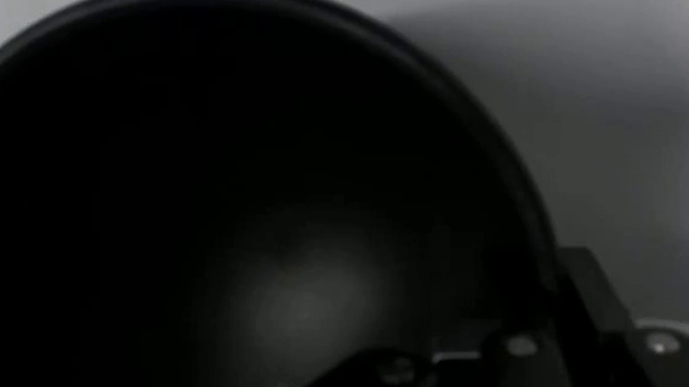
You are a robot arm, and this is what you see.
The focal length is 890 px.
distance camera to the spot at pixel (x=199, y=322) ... 0.201 m
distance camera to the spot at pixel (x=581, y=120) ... 0.217 m
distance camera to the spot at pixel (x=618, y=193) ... 0.221 m
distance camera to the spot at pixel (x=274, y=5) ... 0.147 m
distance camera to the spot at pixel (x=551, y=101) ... 0.216 m
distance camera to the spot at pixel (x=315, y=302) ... 0.203 m
